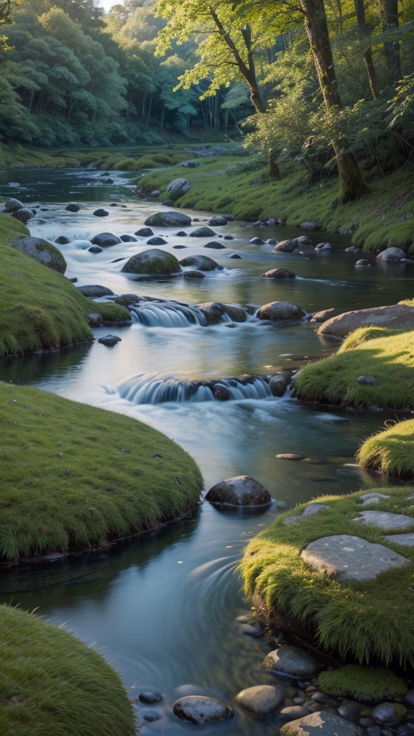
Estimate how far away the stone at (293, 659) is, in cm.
479.3
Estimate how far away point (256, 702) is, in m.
4.441
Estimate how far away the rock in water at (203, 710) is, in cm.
434.4
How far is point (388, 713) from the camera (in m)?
4.242
